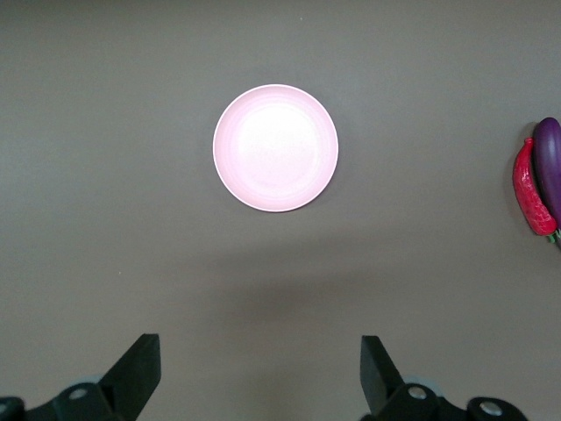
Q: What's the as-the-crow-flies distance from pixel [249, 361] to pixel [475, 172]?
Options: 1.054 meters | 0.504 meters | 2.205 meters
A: 0.504 meters
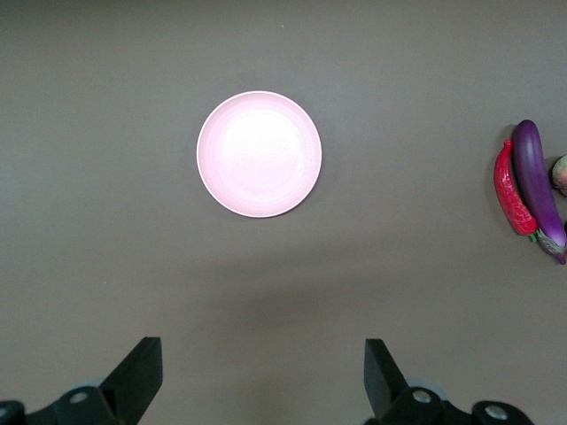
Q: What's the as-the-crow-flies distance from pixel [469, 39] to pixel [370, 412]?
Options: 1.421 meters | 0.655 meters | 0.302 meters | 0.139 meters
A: 0.655 meters
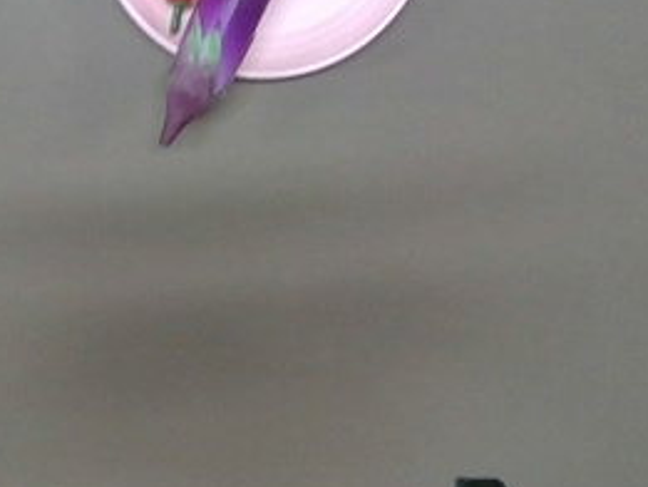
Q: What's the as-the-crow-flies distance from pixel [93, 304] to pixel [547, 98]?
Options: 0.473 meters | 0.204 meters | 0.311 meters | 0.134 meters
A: 0.311 meters
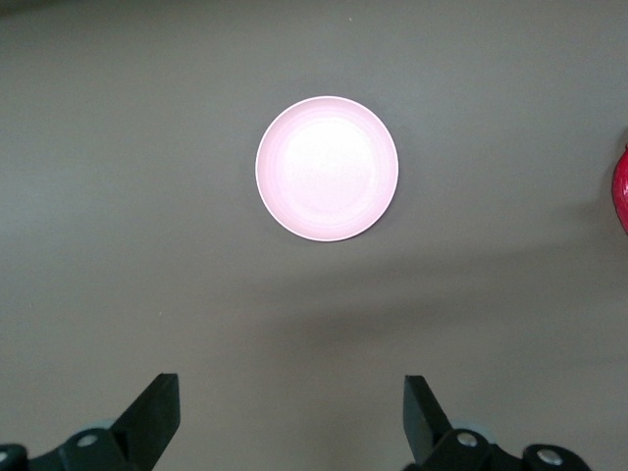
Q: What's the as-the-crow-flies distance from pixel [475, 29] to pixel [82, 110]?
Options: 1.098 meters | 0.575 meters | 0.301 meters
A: 0.575 meters
